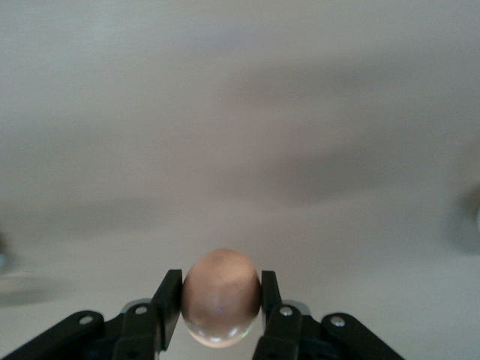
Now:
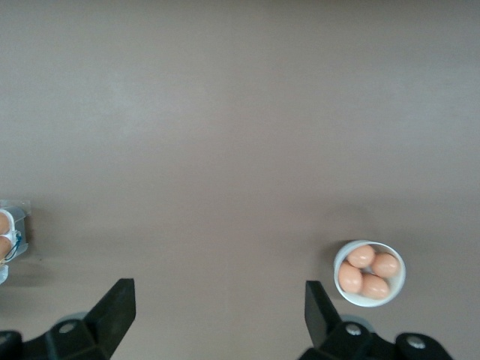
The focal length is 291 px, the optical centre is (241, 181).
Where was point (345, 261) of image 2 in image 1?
out of view
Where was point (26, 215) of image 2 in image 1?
out of view
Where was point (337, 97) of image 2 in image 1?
out of view
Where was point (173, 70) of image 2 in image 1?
out of view
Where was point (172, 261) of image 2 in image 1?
[230, 243]
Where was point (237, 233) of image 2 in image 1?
[330, 189]
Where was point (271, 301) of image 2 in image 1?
[380, 270]
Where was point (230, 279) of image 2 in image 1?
[321, 253]
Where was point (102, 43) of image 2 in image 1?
out of view
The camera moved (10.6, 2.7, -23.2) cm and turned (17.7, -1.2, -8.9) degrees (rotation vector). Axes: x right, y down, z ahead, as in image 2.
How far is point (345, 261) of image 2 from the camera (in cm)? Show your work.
Same point in image 1: out of view, so can't triangulate
Depth by eye ≈ 52.5 cm
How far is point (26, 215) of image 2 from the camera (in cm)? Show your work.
Same point in image 1: out of view, so can't triangulate
Depth by eye ≈ 54.8 cm
